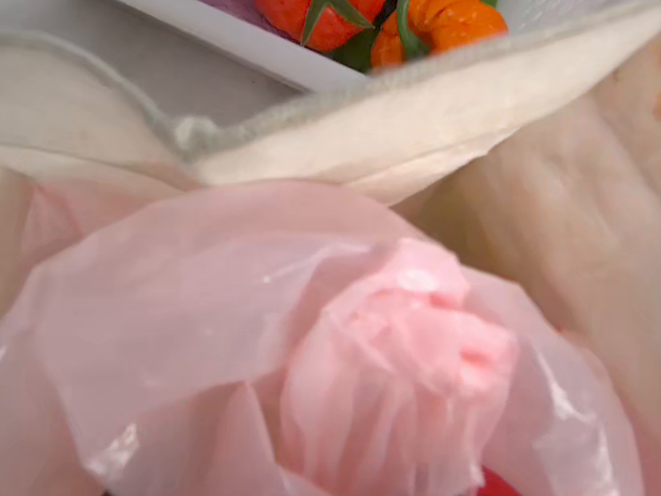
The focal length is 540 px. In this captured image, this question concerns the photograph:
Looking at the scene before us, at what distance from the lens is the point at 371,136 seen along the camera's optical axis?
0.08 metres

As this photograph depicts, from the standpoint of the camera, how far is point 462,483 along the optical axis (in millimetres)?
84

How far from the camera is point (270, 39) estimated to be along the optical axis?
0.21 metres

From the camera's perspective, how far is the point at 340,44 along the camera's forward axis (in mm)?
285

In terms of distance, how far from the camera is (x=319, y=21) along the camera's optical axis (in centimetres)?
26.9

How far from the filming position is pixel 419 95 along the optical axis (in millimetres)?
75

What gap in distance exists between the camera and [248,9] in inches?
11.13

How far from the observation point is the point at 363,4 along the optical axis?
0.26 m

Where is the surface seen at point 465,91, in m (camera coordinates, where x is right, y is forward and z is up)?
(0.019, 0.078, 0.021)

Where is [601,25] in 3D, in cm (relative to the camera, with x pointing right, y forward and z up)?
(3.5, 7.1, 2.7)

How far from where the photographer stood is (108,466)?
0.249 ft

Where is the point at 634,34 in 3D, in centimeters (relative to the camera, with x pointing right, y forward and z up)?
(4.1, 7.5, 2.8)
